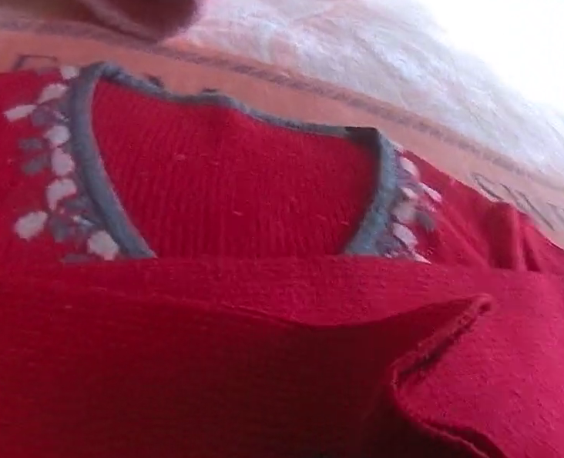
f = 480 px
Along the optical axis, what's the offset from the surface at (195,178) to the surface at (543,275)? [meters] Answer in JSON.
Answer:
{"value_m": 0.030}
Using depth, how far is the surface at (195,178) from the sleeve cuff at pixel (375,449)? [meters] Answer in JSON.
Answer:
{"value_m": 0.137}
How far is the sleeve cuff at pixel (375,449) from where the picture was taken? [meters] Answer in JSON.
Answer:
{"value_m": 0.090}
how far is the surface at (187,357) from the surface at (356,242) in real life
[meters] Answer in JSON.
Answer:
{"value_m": 0.095}
